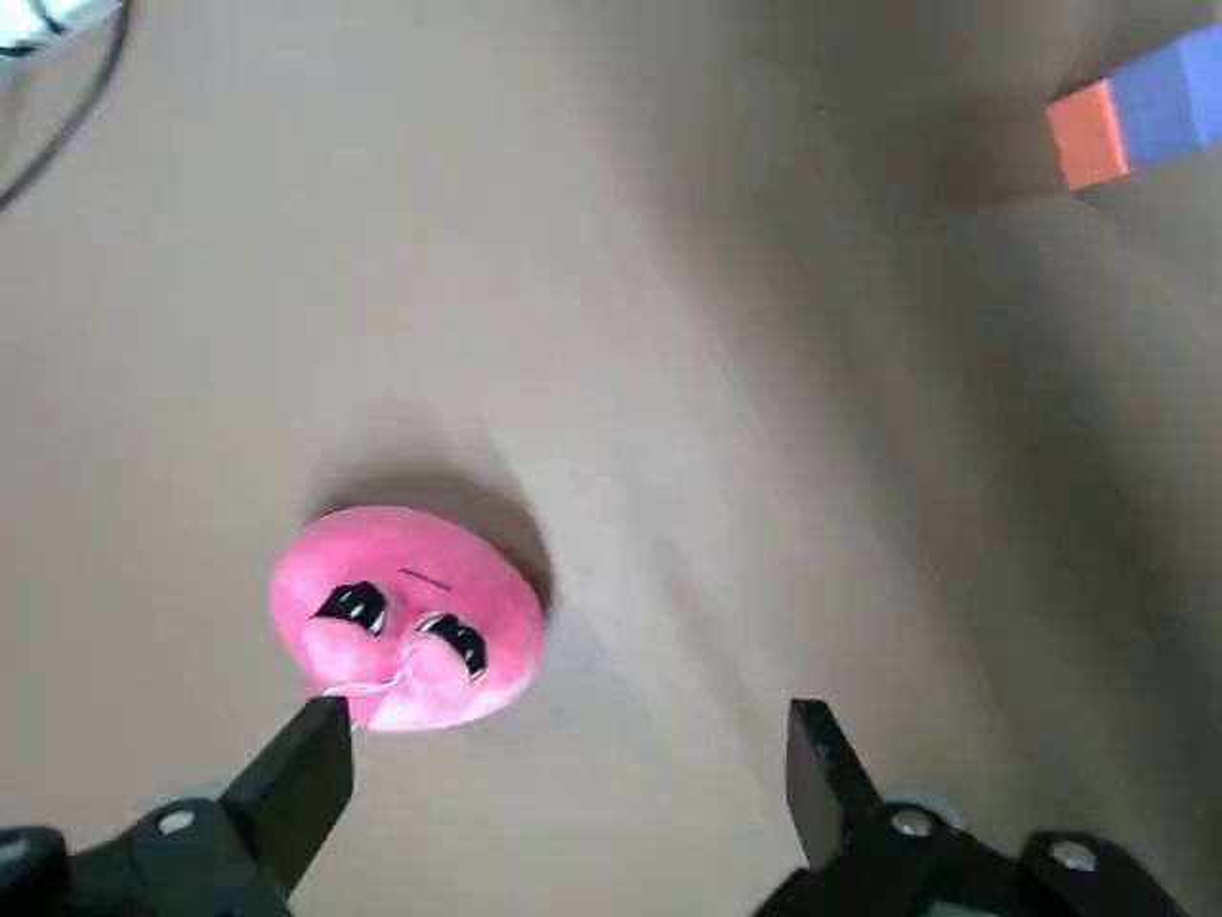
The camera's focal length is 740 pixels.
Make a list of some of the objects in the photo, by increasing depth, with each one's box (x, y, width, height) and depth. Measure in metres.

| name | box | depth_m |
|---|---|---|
| blue and orange block | [1048, 23, 174, 166] | 0.426 |
| pink plush toy | [269, 506, 275, 226] | 0.445 |

